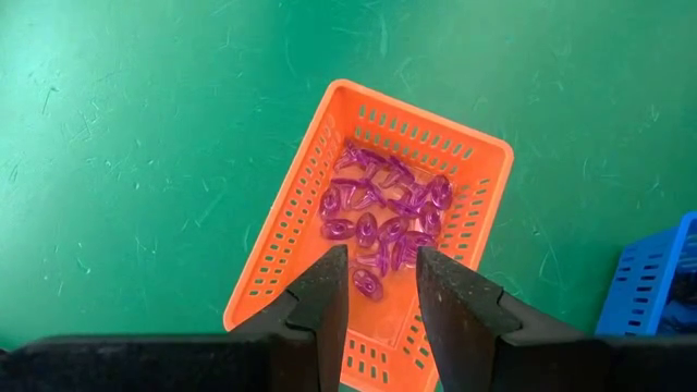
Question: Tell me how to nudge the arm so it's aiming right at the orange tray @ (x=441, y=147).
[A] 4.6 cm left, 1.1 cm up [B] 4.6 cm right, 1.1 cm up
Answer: [B] 4.6 cm right, 1.1 cm up

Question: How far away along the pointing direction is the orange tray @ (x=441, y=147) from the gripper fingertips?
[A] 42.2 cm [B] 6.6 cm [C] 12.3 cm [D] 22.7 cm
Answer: [C] 12.3 cm

